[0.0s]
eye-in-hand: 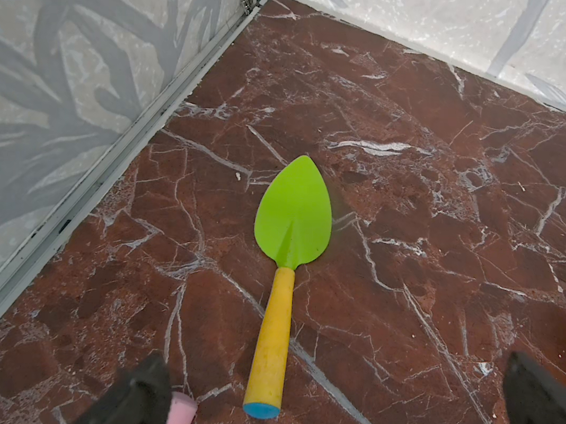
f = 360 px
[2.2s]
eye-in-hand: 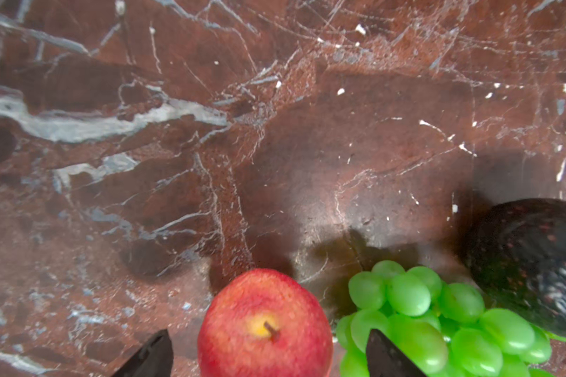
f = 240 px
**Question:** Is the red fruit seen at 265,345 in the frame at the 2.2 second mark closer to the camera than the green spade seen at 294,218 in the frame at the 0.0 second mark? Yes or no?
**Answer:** yes

